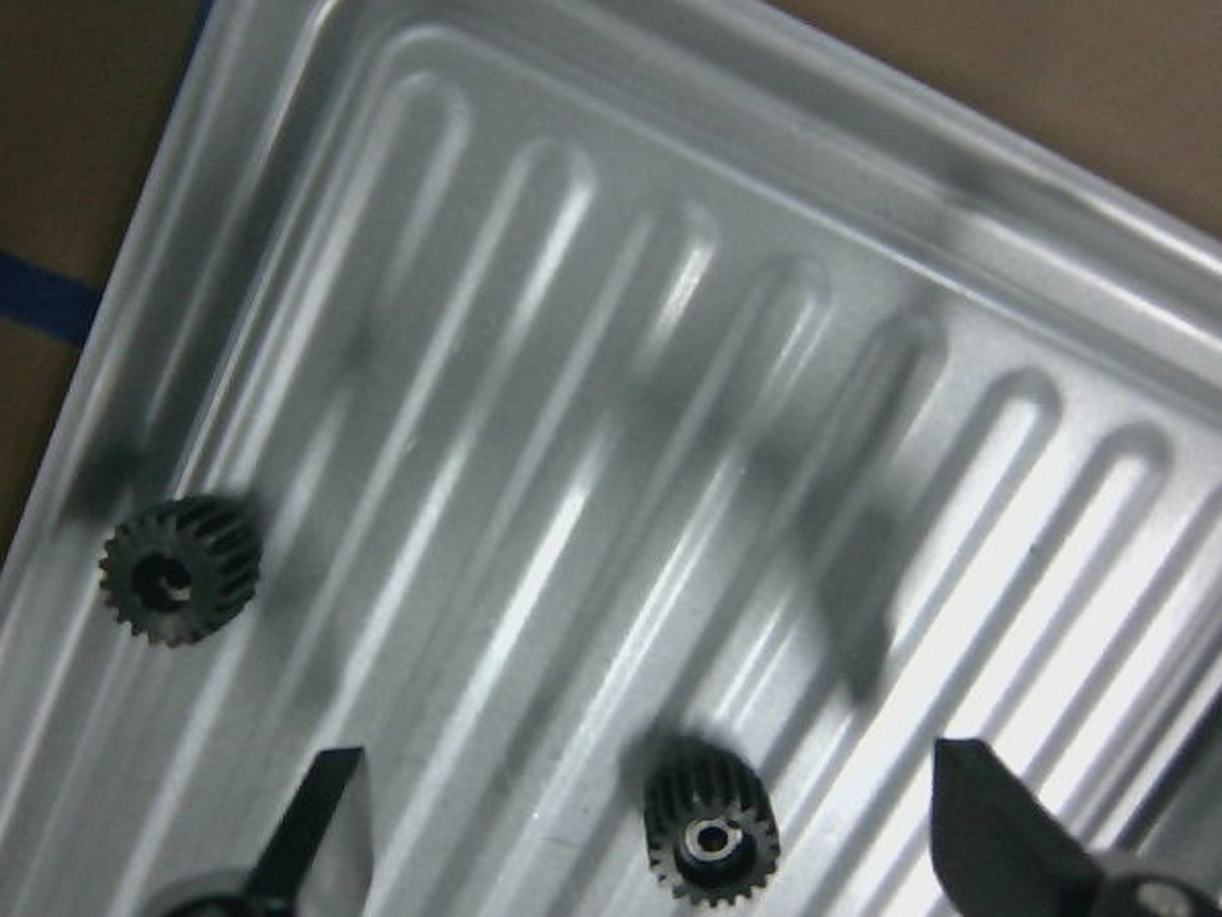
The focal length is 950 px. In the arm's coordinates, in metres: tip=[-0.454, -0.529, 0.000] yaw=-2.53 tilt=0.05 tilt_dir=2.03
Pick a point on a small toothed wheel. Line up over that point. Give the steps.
Small toothed wheel: at (181, 567)
Where the gripper would land: (644, 767)
Offset right in the picture ≈ -0.071 m
Offset up in the picture ≈ 0.039 m
Picture right, in the arm's axes = (cos(yaw), sin(yaw)) = (cos(-2.53), sin(-2.53)) = (-0.819, -0.574)
Picture up, in the arm's axes = (-sin(yaw), cos(yaw)) = (0.574, -0.819)
Move = offset right × picture right + offset up × picture up = -0.071 × (-0.819, -0.574) + 0.039 × (0.574, -0.819) = (0.081, 0.009) m
New position = tip + move = (-0.454, -0.529) + (0.081, 0.009) = (-0.373, -0.520) m
Length of the move = √(0.081² + 0.009²) = 0.081 m
Lined up to begin with (within 0.02 m)? 0.081 ≥ 0.02, so no
